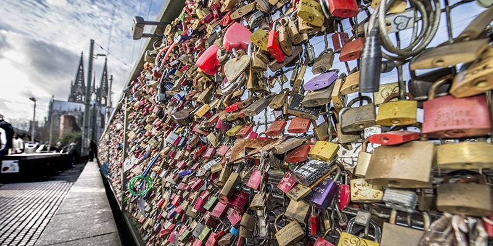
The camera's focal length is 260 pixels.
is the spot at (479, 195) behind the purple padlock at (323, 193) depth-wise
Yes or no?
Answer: No
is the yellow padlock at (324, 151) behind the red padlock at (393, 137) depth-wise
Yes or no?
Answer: Yes
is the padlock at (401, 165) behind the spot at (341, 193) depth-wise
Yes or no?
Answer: No
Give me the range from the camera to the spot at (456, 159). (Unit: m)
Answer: Around 0.187 metres
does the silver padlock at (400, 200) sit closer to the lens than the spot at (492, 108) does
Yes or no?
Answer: No
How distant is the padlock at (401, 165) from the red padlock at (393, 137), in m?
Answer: Around 0.022 metres
